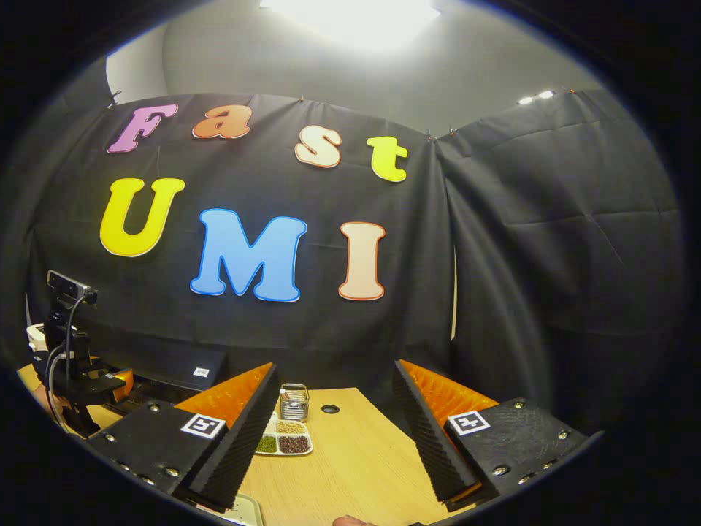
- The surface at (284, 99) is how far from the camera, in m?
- approx. 0.741 metres
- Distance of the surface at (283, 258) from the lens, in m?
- approx. 0.691 metres
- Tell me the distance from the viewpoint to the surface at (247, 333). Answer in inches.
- approx. 24.8 inches
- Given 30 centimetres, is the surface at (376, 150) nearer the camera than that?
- no
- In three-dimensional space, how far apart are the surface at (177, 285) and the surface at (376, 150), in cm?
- approx. 93.2 centimetres
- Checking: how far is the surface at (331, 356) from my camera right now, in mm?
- approx. 723 millimetres
